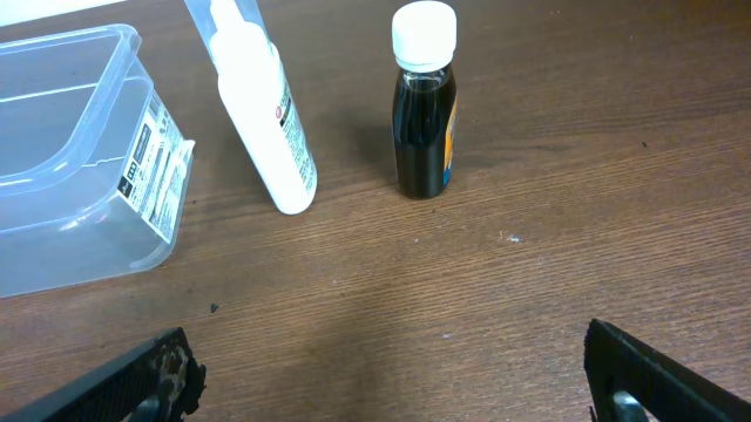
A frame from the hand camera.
(1) Find the displacement vector from the gripper fingertips to the white bottle, in cm, with components along the camera axes, x right, y down, z forward.
Solution: [-5.7, -9.3, 8.9]
